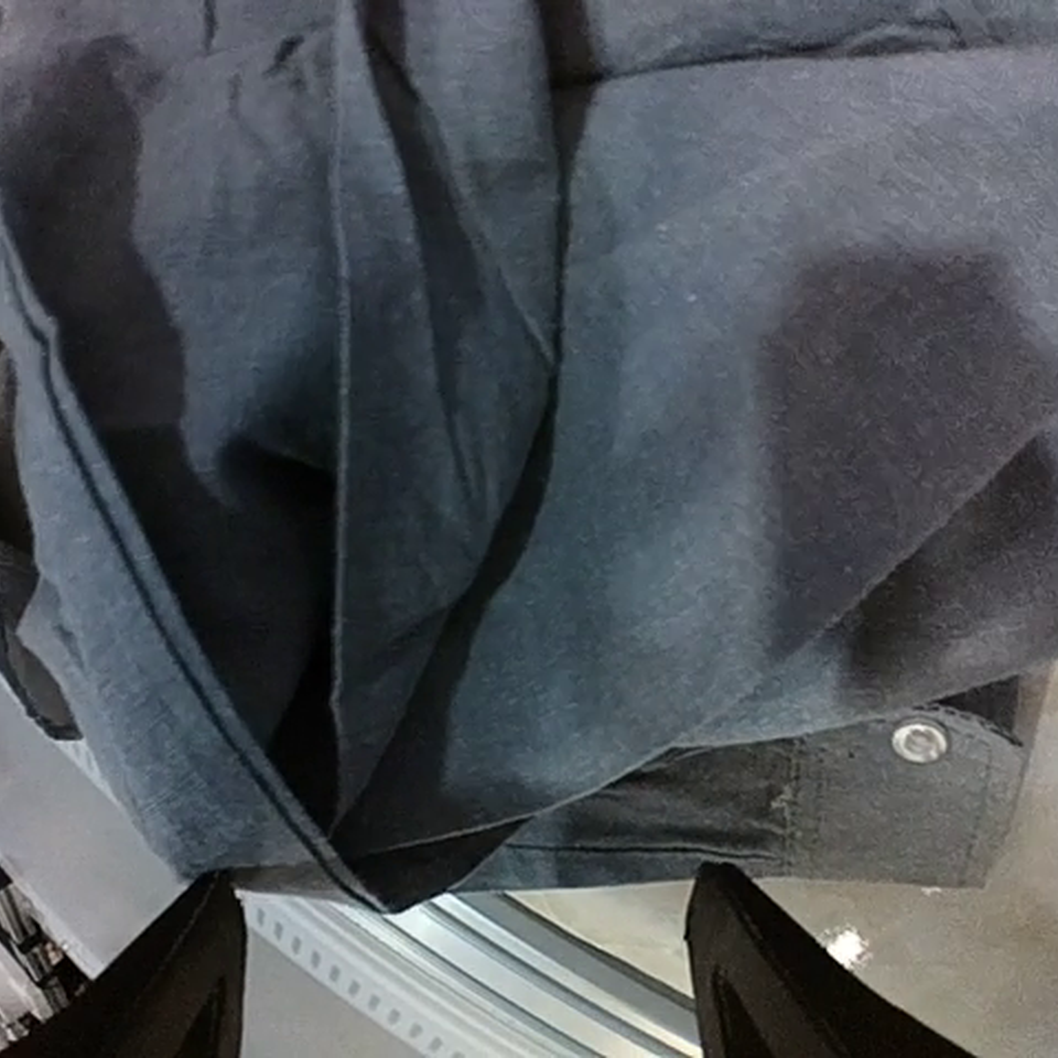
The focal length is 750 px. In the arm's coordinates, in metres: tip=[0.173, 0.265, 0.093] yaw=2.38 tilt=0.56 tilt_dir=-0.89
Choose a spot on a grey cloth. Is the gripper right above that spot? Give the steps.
Grey cloth: at (558, 413)
Where the gripper would land: (548, 810)
Gap right in the image ≈ -0.018 m
Gap up in the image ≈ 0.053 m
Image right, in the arm's axes = (cos(yaw), sin(yaw)) = (cos(2.38), sin(2.38)) = (-0.724, 0.690)
Image up, in the arm's axes = (-sin(yaw), cos(yaw)) = (-0.690, -0.724)
Move = gap right × image right + gap up × image up = -0.018 × (-0.724, 0.690) + 0.053 × (-0.690, -0.724) = (-0.024, -0.051) m
Goal = tip + move = (0.173, 0.265) + (-0.024, -0.051) = (0.149, 0.214) m
Distance to move = √((-0.024)² + (-0.051)²) = 0.056 m
Lined up (within 0.02 m)? 0.056 ≥ 0.02, so no
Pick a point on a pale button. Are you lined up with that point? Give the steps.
Pale button: at (922, 743)
Where the gripper would land: (548, 810)
Gap right in the image ≈ 0.060 m
Gap up in the image ≈ -0.011 m (measured in the arm's xy plane; from this camera angle, the point appears above the landing spot)
Image right, in the arm's axes = (cos(yaw), sin(yaw)) = (cos(2.38), sin(2.38)) = (-0.724, 0.690)
Image up, in the arm's axes = (-sin(yaw), cos(yaw)) = (-0.690, -0.724)
Move = gap right × image right + gap up × image up = 0.060 × (-0.724, 0.690) + (-0.011) × (-0.690, -0.724) = (-0.036, 0.049) m
Goal = tip + move = (0.173, 0.265) + (-0.036, 0.049) = (0.137, 0.314) m
Distance to move = √((-0.036)² + 0.049²) = 0.061 m
Lined up (within 0.02 m)? 0.061 ≥ 0.02, so no
